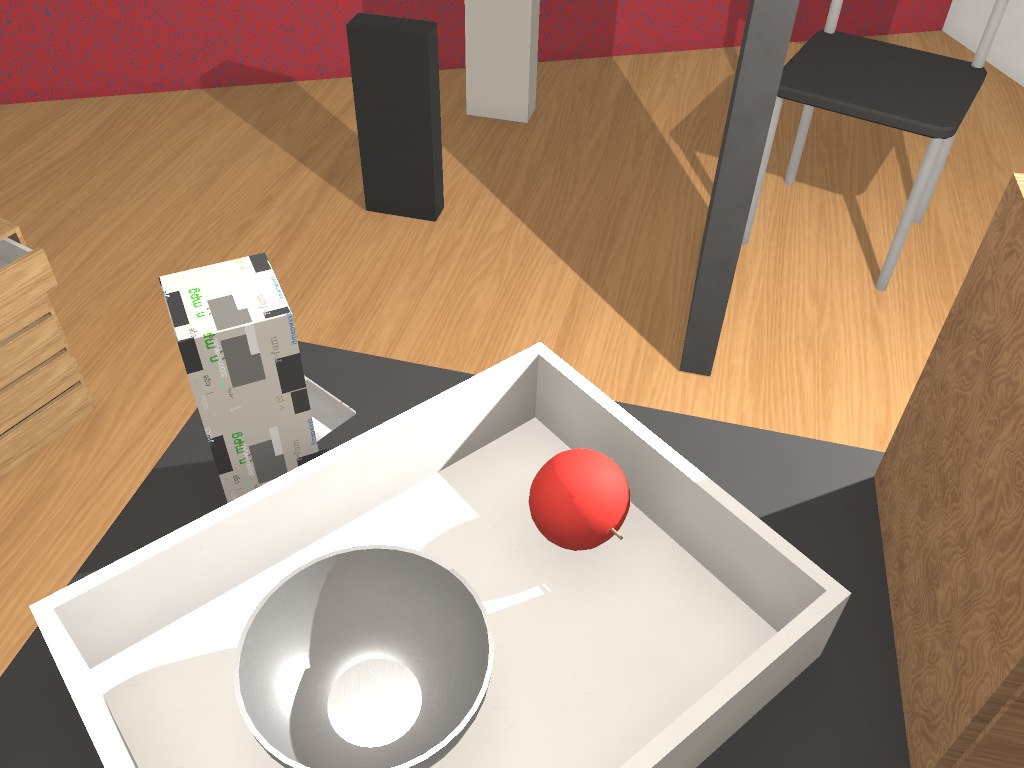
Distance of the spot at (173, 353) from the lens? Roughly is fine. approximately 82 inches
How much more remote from the camera is the spot at (91, 487) than the box near (243, 369)? Roughly is fine. approximately 48 inches
What depth would a depth sensor at the camera report for the bowl near (364, 661)? Roughly is fine. approximately 23 inches
Which is the more distant of the spot at (561, 716) and the spot at (808, 397)? the spot at (808, 397)
the depth at the spot at (325, 434)? Roughly is fine. approximately 29 inches
